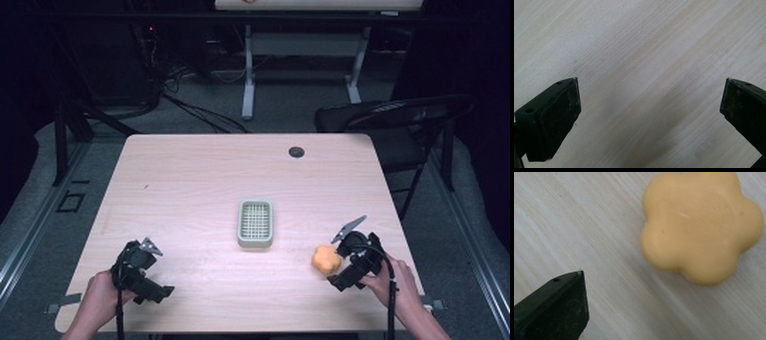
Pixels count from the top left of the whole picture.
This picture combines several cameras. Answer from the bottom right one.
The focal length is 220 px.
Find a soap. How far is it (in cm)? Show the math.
Pixel: (701, 221)
Endpoints: (660, 267), (734, 173)
Size in the image = √((734 − 660)² + (267 − 173)²) = 120 px
Actual size ≈ 6.2 cm
Distance = focal length × actual size / size in the image = 220 × 6.2 / 120 = 11.4 cm
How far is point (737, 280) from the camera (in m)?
0.141
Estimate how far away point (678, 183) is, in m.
0.110
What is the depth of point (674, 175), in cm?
11.2
